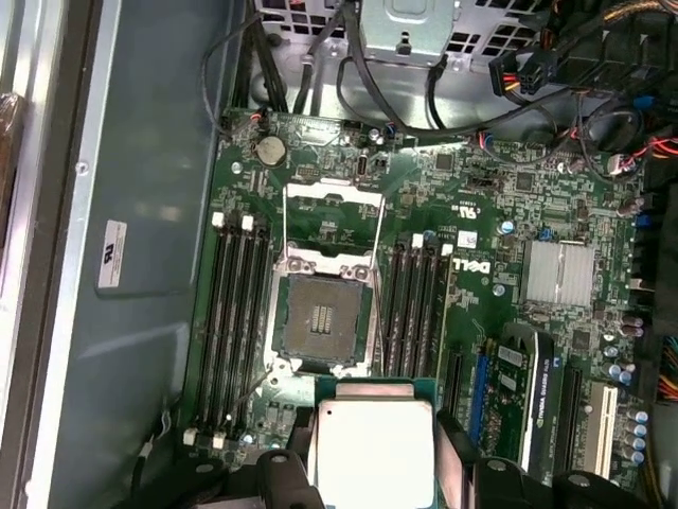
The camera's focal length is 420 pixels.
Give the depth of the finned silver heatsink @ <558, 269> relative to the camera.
~0.284 m.
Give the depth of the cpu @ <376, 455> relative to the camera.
~0.146 m.
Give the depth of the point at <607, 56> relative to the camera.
~0.226 m.
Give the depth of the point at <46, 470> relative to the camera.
~0.146 m.
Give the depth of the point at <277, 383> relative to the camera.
~0.293 m.
